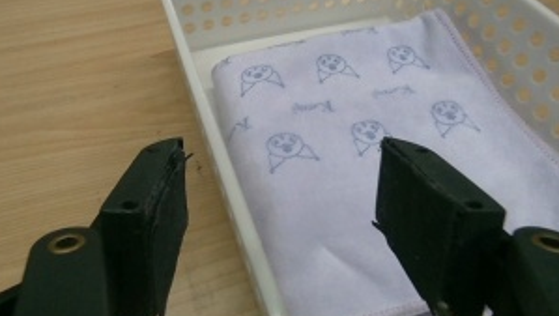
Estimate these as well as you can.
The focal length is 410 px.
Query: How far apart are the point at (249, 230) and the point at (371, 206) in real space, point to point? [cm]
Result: Roughly 8.7 cm.
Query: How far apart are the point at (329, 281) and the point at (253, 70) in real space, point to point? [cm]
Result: Roughly 14.2 cm.
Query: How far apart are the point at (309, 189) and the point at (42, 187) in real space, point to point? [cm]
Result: Roughly 16.0 cm.
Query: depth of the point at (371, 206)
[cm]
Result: Roughly 21.4 cm.
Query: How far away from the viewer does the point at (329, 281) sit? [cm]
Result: Roughly 18.9 cm.
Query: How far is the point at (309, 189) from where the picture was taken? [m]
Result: Roughly 0.214 m.
